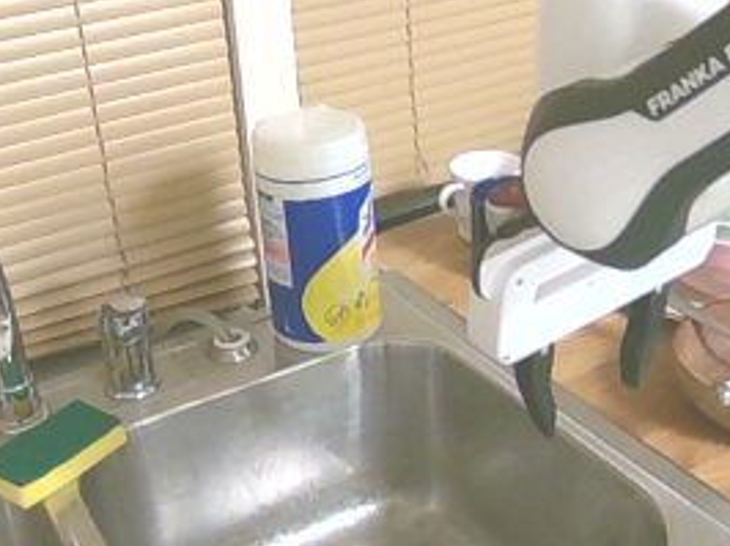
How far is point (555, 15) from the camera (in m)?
0.628
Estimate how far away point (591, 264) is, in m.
0.710
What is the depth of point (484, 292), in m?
0.688
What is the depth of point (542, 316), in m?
0.701
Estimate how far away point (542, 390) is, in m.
0.746
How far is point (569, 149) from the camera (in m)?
0.532
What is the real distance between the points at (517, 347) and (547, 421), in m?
0.093
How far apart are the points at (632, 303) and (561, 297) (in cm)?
10.6
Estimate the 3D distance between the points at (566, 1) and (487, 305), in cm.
19.7
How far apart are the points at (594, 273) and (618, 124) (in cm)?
22.1
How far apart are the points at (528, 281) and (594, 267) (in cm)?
6.0
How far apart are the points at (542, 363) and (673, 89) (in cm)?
29.7
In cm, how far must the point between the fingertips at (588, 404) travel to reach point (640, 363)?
4.9
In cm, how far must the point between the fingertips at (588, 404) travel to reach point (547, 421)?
5.5
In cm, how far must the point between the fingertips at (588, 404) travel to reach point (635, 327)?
6.7
